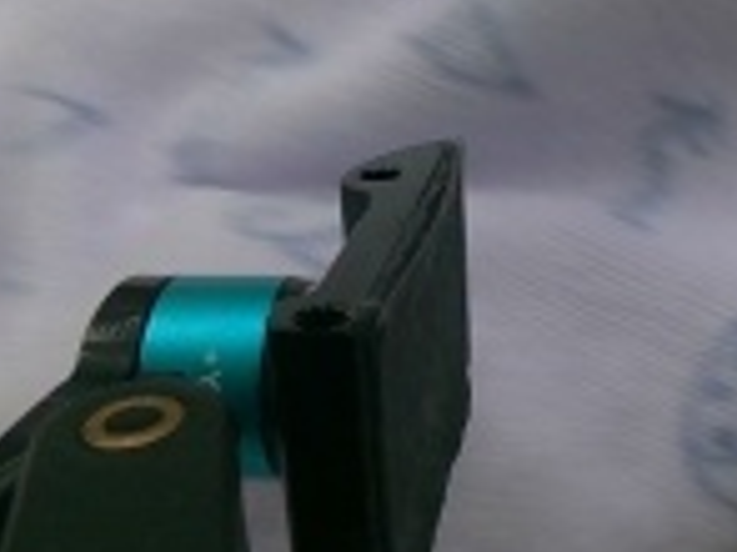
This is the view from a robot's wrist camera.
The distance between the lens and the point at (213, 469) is 7 cm.
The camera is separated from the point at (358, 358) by 8 cm.
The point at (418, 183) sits 10 cm from the camera.
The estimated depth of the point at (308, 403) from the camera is 8 cm.
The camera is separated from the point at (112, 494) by 7 cm.
